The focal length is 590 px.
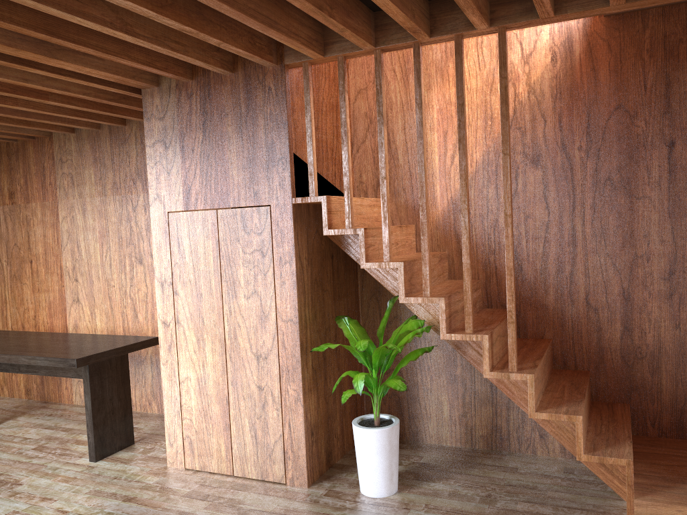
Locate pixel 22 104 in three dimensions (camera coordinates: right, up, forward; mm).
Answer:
(-2145, 1012, 3856)

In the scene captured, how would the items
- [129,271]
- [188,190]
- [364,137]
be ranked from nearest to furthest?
[188,190]
[364,137]
[129,271]

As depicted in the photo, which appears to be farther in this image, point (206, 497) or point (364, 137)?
point (364, 137)

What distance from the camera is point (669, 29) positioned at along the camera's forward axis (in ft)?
10.3

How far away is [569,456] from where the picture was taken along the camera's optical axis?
3.50 metres

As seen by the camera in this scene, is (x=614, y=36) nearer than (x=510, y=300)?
No

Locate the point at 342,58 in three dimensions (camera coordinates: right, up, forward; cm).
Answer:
(-5, 104, 303)

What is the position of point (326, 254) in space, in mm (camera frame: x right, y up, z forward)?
(-160, 38, 3533)

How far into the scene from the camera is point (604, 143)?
3295 mm

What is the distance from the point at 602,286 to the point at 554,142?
86cm

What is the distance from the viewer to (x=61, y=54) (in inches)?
113

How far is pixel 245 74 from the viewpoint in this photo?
10.6 feet

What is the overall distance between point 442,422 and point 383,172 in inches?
68.3

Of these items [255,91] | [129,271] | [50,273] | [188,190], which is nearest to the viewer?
[255,91]

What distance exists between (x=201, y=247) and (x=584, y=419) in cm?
223

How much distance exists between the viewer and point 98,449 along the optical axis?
381 centimetres

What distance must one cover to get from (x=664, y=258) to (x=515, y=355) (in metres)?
1.11

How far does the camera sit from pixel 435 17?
2.79 metres

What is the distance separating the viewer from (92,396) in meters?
3.78

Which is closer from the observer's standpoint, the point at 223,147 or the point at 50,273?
the point at 223,147

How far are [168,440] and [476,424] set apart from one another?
1.90m

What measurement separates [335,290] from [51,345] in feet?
6.63

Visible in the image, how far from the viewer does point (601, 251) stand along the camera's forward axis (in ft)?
11.0
